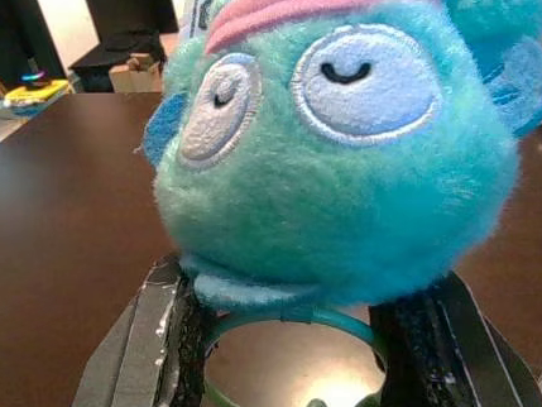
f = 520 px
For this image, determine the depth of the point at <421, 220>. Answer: Its depth is about 7.3 centimetres.
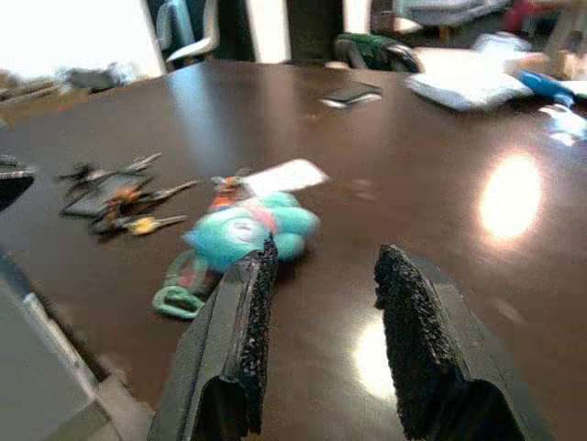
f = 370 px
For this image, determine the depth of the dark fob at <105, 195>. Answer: Its depth is about 43.9 centimetres.
